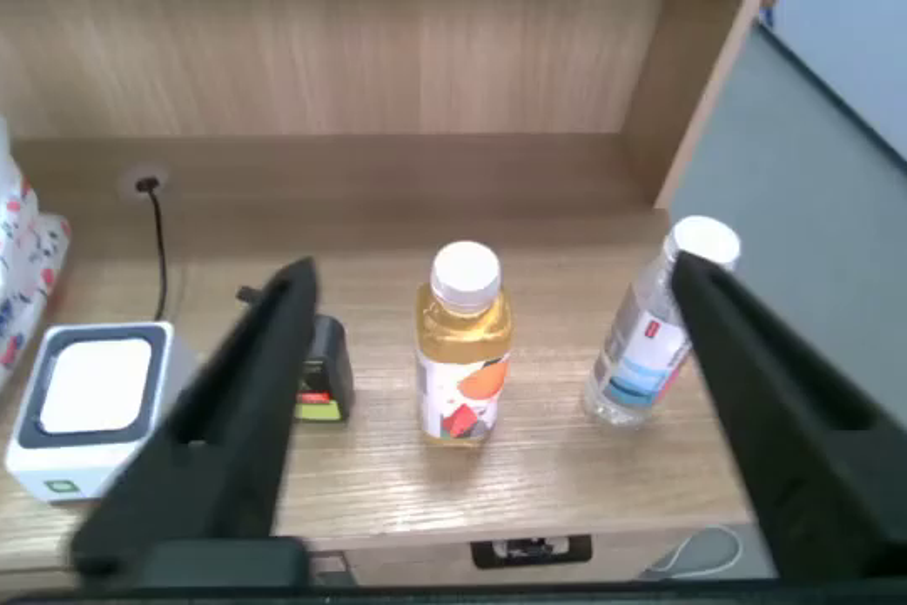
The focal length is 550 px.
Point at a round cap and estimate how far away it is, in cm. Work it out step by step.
Location: (467, 274)
Endpoints: (465, 241), (465, 313)
Size in pixels = 313 - 241 = 72 px
Actual size ≈ 4.5 cm
Distance from the camera = focal length × actual size / size in pixels = 550 × 4.5 / 72 = 34.4 cm
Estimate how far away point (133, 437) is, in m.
0.38
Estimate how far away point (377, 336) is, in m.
0.52
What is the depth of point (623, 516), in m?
0.44
